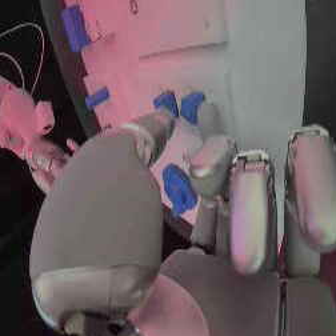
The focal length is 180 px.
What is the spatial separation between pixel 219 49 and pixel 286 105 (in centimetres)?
5.5

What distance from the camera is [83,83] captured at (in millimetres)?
406

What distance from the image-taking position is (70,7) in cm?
21.4

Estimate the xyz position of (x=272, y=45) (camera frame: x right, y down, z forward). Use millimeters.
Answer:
(60, -56, 83)

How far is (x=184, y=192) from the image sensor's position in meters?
0.231

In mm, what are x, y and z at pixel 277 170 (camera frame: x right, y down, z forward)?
(85, 2, 123)

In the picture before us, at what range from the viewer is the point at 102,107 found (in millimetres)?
323

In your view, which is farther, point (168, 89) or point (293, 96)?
point (168, 89)

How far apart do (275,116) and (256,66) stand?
30 mm

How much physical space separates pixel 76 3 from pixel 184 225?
384mm

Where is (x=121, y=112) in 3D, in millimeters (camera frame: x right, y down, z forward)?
(-72, -68, 270)

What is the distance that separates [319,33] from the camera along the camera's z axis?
62 mm

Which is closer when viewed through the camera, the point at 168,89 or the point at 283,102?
the point at 283,102

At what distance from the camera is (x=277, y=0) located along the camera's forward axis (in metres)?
0.068

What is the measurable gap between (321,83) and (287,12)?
38mm

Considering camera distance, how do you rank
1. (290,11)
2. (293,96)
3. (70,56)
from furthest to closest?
(70,56)
(293,96)
(290,11)

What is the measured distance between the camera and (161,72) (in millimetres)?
160

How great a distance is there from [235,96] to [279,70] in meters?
0.037

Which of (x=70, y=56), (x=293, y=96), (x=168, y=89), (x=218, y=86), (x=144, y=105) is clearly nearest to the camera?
(x=293, y=96)

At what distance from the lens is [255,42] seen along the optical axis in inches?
3.52

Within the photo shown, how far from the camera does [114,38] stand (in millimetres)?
196

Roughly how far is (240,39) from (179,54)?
0.185 feet

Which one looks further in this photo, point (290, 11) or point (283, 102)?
point (283, 102)
